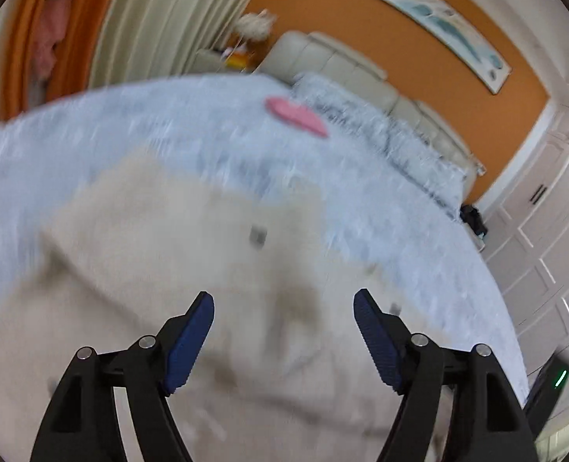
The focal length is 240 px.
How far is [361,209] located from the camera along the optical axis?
0.513 meters

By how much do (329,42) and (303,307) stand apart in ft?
5.763

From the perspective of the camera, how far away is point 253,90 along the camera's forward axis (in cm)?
84.4

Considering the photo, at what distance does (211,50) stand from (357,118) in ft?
4.213

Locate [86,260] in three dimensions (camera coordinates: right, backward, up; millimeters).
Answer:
(-170, -154, -26)

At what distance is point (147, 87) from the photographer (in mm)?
438

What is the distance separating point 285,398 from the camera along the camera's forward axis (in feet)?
0.541

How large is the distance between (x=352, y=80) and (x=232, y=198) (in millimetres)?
1491

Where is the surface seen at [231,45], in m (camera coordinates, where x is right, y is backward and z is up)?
(-0.448, -1.544, 1.564)

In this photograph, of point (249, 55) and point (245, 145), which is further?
point (249, 55)

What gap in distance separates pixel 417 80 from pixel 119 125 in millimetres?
1947

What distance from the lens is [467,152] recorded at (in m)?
1.472

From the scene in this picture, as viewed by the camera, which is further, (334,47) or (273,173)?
(334,47)

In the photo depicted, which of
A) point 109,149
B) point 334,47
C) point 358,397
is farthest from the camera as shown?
point 334,47

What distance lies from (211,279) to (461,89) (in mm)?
2217

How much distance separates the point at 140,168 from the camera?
0.847ft

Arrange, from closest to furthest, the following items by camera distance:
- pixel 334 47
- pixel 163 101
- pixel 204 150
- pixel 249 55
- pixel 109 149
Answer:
1. pixel 109 149
2. pixel 204 150
3. pixel 163 101
4. pixel 334 47
5. pixel 249 55

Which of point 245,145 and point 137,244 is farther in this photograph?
point 245,145

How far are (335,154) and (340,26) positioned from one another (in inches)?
57.14

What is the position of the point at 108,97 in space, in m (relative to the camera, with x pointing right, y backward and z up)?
(-0.355, -0.329, 0.268)

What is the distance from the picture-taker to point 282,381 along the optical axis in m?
0.177

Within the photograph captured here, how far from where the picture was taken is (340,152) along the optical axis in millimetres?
772

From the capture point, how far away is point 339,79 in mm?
1322
